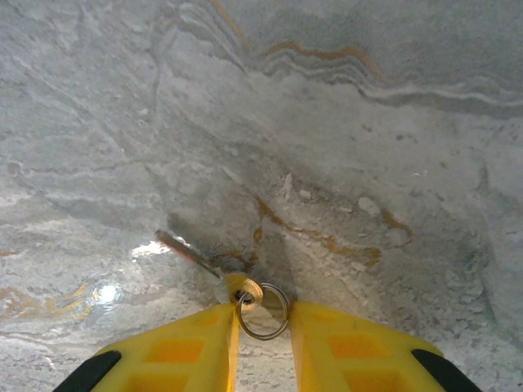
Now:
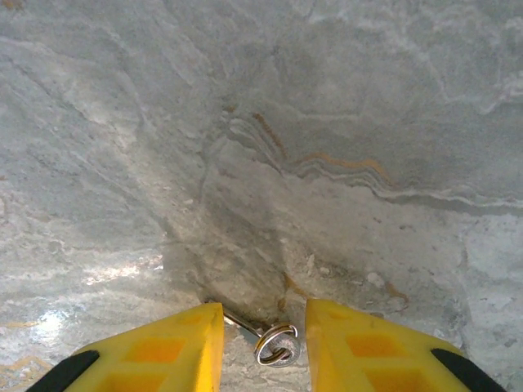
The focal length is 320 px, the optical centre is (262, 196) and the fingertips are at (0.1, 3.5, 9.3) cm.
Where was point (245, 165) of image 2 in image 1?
[202, 62]
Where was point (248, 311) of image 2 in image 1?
[220, 243]
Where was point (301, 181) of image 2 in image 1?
[269, 80]
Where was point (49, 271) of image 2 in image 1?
[13, 196]
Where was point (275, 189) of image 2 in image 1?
[239, 91]
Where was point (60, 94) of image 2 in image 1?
out of view
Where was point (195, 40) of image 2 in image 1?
out of view
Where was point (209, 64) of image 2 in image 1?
out of view
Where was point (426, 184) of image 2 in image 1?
[429, 77]
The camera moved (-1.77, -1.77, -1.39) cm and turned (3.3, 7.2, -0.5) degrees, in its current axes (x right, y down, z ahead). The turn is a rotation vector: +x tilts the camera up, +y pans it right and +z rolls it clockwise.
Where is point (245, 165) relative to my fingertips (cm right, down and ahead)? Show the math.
Match in image 1: (202, 62)
Lens distortion: small
Without the rotation = (202, 62) rotated by (-3.3, -7.2, 0.5) degrees = (162, 79)
Disparity in y = 79 - 165 = -86 px
Pixels from centre = 79 - 196 = -117 px
Depth = (focal length · move down - pixels from centre · move ahead) / disparity = (320 · (-1.77) - (-117) · (-1.39)) / (-86) = (-566.4 - 162.63) / (-86) = -729.03 / (-86) = 8.5 cm
Right of the camera = (x - centre x) · depth / focal length = (245 - 262) · 8.5 / 320 = -0.5 cm
Down from the camera = (y - centre y) · depth / focal length = (165 - 196) · 8.5 / 320 = -0.8 cm
Offset = (right, down, depth) - fingertips = (-0.5, -0.8, 8.5) - (0.1, 3.5, 9.3) = (-0.6, -4.3, -0.8) cm
Would the fingertips close on that exact spot? no
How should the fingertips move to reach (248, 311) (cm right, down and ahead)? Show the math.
Match in image 1: (220, 243)
Lens distortion: small
Without the rotation = (220, 243) rotated by (-3.3, -7.2, 0.5) degrees = (177, 263)
Disparity in x = 177 - 248 = -71 px
Pixels from centre = 177 - 262 = -85 px
Depth = (focal length · move right - pixels from centre · move ahead) / disparity = (320 · (-1.77) - (-85) · (-1.39)) / (-71) = (-566.4 - 118.15) / (-71) = -684.55 / (-71) = 9.6 cm
Right of the camera = (x - centre x) · depth / focal length = (248 - 262) · 9.6 / 320 = -0.4 cm
Down from the camera = (y - centre y) · depth / focal length = (311 - 196) · 9.6 / 320 = 3.5 cm
Offset = (right, down, depth) - fingertips = (-0.4, 3.5, 9.6) - (0.1, 3.5, 9.3) = (-0.5, 0.0, 0.3) cm
Would the fingertips close on that exact spot? yes
